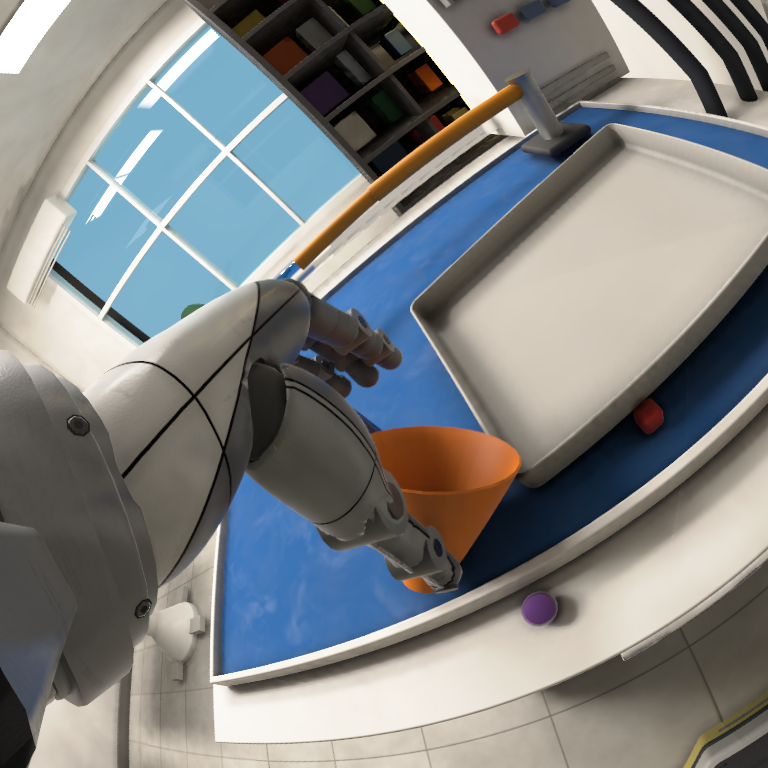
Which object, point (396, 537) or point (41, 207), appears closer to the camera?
point (396, 537)

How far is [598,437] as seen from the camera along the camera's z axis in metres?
0.21

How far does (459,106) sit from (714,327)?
9.478 ft

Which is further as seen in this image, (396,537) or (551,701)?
(551,701)

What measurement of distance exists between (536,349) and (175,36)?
334.5cm

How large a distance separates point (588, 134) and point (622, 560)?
0.57 meters

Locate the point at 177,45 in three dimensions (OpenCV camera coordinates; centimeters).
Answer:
(-151.7, -248.7, 175.1)

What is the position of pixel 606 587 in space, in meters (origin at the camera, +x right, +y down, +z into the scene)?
(0.128, 0.117, 0.174)

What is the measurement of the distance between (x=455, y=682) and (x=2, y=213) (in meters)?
3.96

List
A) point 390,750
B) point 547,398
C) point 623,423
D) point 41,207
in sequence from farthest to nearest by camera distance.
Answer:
point 41,207, point 390,750, point 547,398, point 623,423

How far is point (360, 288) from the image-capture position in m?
0.60

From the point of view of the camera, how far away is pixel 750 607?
506 millimetres

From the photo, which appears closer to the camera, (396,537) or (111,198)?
(396,537)

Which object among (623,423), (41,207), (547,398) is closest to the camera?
(623,423)

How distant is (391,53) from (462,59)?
6.778ft

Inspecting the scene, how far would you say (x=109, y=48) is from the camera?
1.49 m

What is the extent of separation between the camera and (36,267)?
228.9 cm

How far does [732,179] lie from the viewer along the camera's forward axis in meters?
0.19

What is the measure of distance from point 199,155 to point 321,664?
139.30 inches

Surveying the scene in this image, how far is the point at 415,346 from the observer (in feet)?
1.35

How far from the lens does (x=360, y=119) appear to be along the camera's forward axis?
2002 millimetres

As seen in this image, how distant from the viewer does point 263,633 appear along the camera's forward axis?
0.30 meters

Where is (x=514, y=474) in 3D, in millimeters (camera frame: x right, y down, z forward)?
(65, 45, 181)
